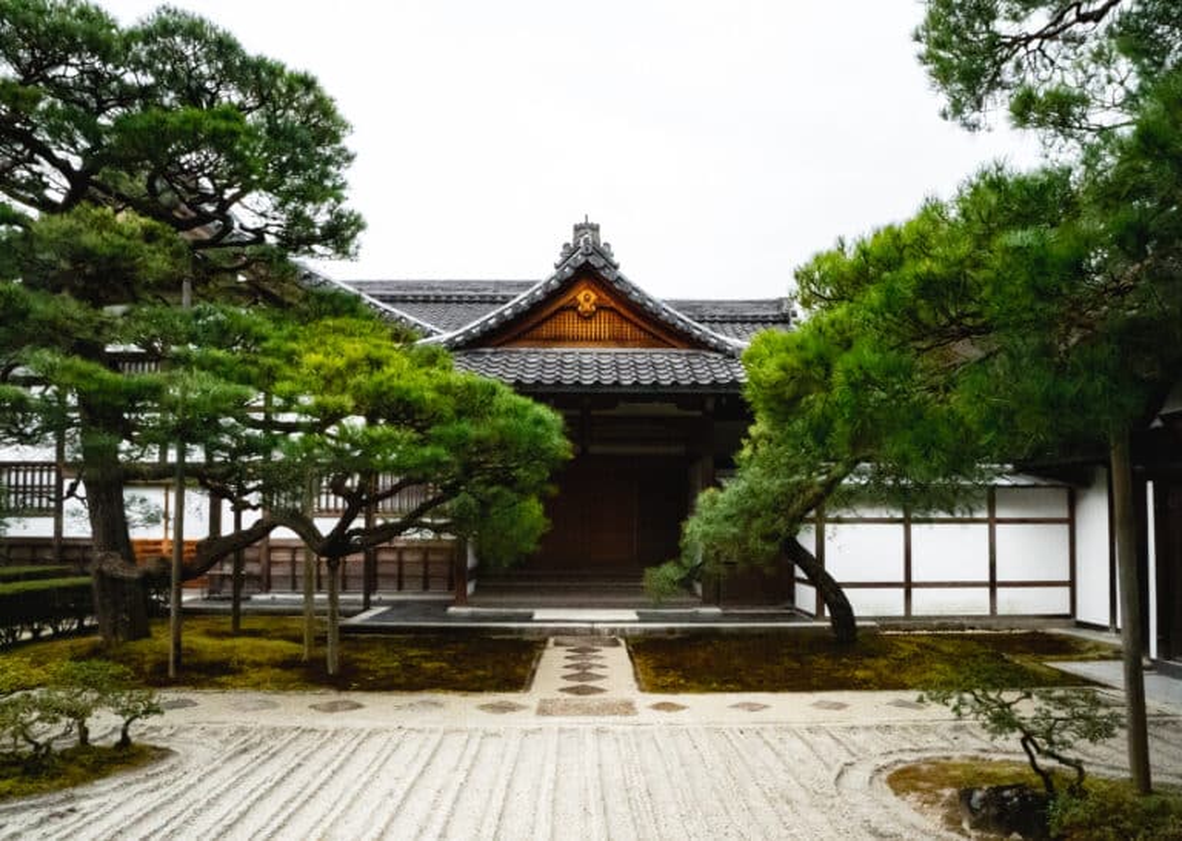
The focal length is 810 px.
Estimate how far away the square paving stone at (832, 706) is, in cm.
821.1
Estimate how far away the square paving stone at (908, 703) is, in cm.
823.4
